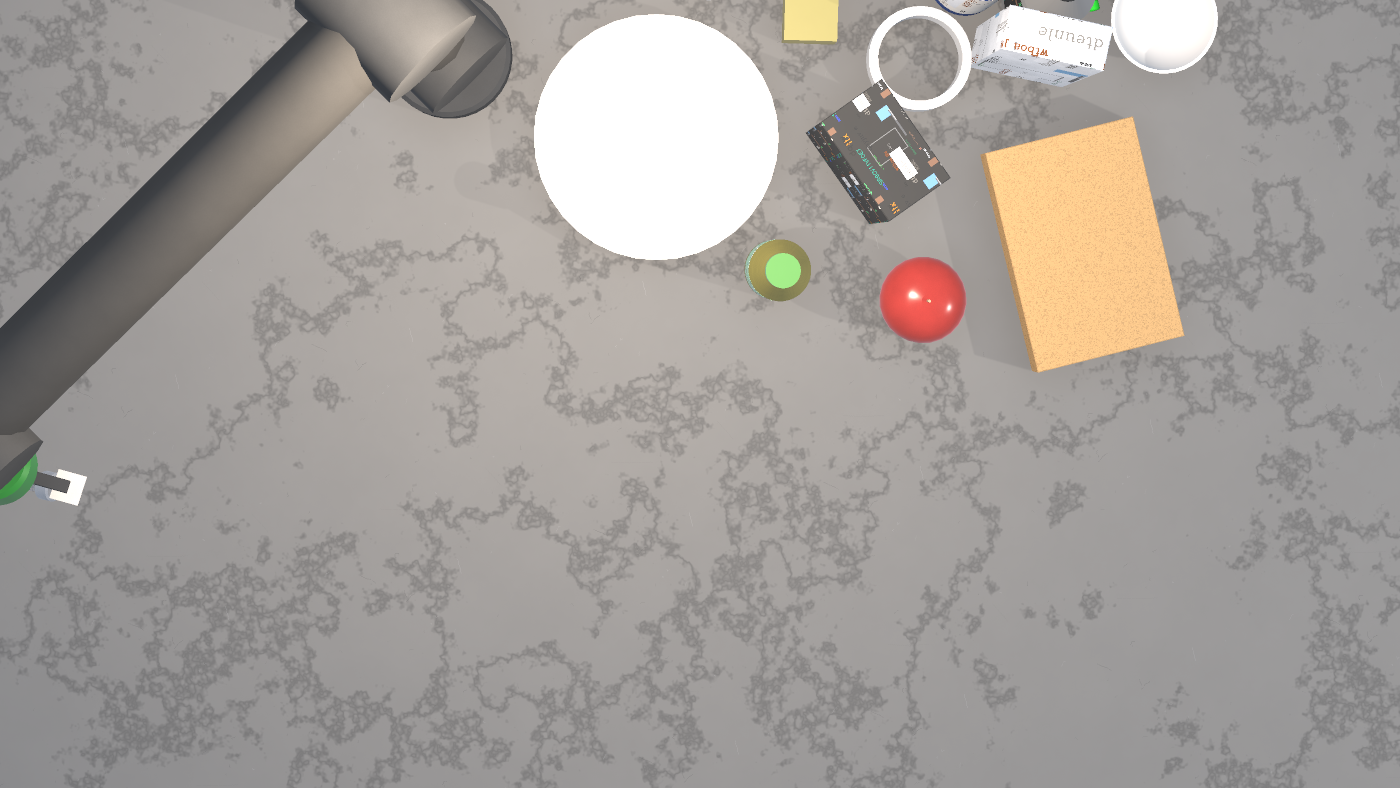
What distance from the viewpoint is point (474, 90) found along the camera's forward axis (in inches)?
77.70

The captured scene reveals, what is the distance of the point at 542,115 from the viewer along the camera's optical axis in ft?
6.538

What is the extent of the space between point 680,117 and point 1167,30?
0.449 metres

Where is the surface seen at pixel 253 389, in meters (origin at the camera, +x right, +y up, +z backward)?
(-0.406, 0.004, -2.020)

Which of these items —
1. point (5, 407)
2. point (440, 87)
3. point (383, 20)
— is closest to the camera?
point (383, 20)

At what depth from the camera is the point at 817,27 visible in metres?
1.982

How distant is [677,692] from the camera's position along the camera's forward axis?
2048 mm

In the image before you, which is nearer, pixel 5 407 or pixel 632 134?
pixel 5 407

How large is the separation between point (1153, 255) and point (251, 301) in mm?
816

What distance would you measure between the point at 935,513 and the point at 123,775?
783mm

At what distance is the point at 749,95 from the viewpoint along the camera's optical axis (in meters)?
2.001

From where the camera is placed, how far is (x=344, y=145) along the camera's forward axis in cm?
200.8

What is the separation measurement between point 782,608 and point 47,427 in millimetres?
689

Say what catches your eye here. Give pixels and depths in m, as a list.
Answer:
- box (878,154): 1.862 m

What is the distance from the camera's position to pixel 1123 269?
2003mm

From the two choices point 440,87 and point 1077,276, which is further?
point 1077,276

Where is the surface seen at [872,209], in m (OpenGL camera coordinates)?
(0.149, 0.160, -1.922)

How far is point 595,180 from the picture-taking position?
201.1cm
